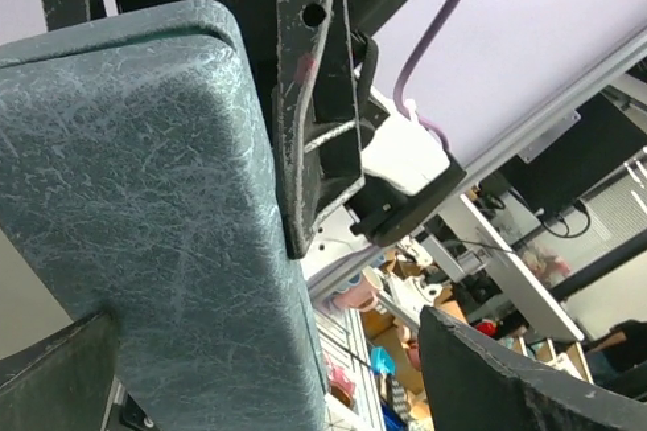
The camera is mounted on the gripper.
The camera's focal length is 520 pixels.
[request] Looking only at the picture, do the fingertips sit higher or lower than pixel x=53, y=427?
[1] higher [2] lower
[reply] 1
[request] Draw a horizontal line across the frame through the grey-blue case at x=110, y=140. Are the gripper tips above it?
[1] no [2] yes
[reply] 1
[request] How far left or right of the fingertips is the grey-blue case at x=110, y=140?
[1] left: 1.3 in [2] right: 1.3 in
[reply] 1
